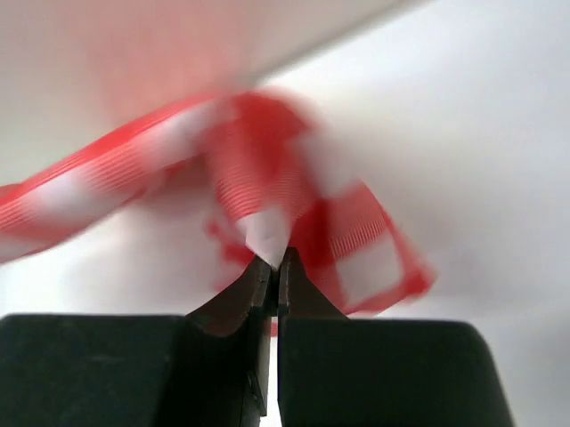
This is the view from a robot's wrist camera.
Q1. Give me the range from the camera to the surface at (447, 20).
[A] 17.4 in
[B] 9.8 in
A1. A

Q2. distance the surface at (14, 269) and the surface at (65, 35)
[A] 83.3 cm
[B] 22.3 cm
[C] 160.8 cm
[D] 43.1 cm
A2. D

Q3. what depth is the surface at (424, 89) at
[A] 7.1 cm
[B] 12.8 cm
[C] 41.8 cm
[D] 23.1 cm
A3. C

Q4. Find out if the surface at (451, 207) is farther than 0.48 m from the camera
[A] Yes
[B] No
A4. B

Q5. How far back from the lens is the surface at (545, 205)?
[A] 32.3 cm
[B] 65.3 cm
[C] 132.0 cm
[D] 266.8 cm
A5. A

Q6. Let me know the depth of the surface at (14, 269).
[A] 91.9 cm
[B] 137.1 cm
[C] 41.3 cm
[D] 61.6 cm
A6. D

